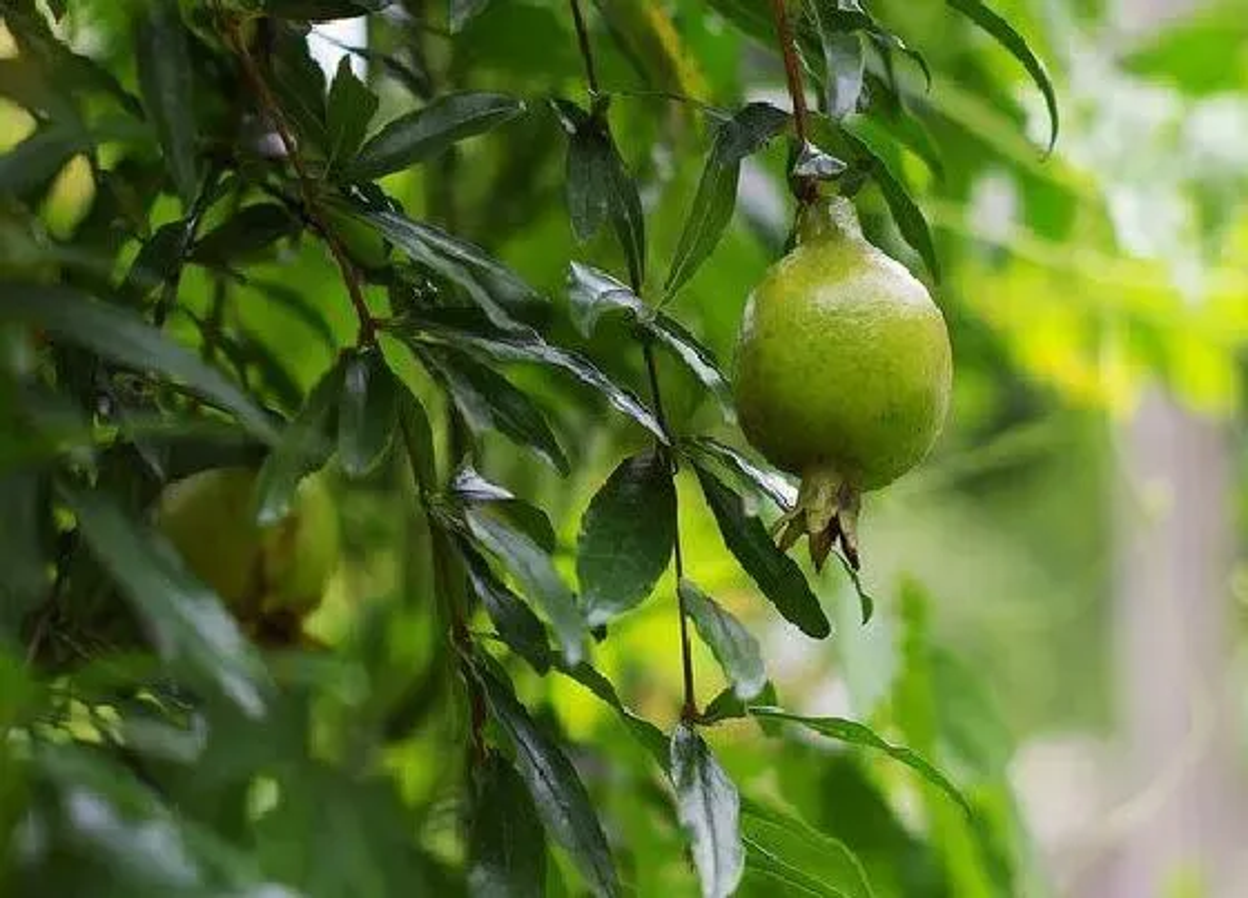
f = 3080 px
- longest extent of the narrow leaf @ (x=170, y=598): 2.2 in.
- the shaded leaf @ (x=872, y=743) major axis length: 2.3 in.
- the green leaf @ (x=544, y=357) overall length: 2.4 in.
